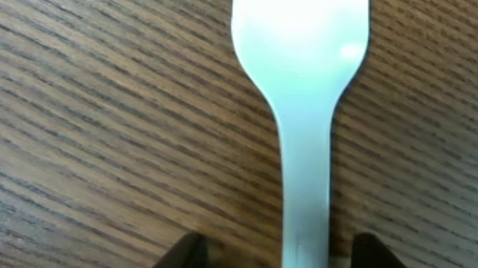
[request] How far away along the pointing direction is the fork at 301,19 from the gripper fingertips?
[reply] 2.2cm
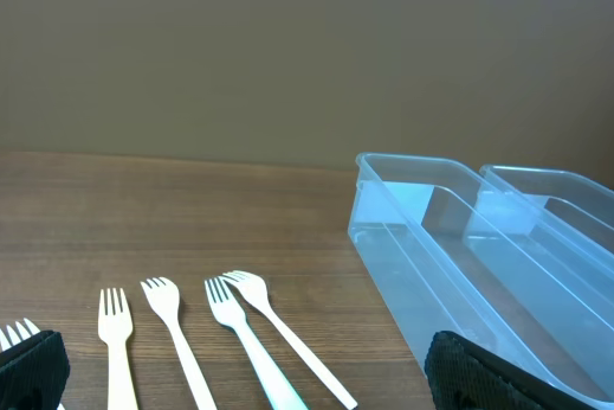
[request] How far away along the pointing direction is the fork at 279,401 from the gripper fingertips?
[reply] 11.0cm
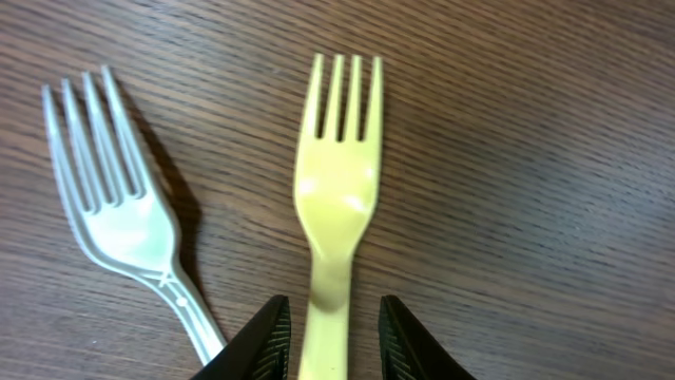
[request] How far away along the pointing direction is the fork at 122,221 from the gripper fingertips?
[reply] 1.3cm
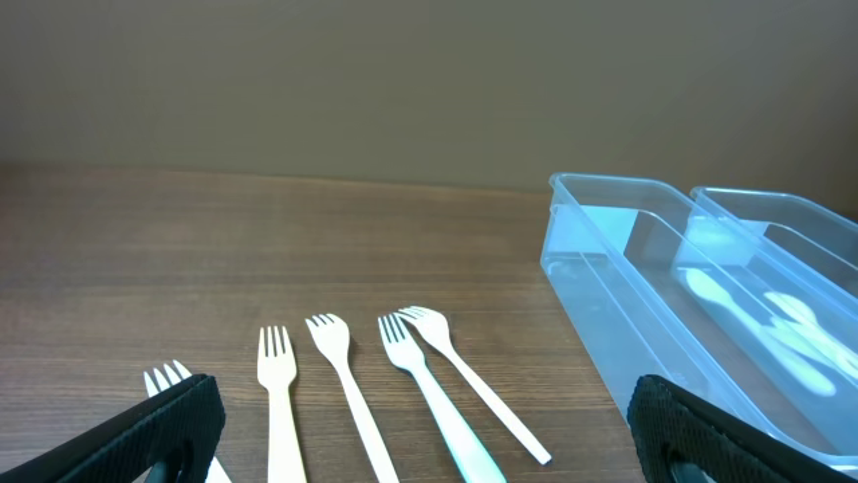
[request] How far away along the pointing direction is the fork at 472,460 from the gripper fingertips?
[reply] 10.6cm
